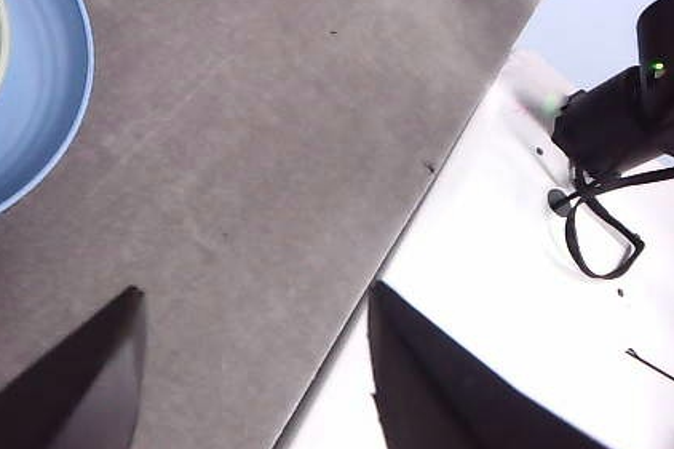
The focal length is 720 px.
**teleop check: sideways distance from claw to the blue plate located at (26,131) (metres)?**
Left by 0.106 m

**How far forward until the jaws are level with the blue plate located at (26,131) (metres)?**
~0.201 m

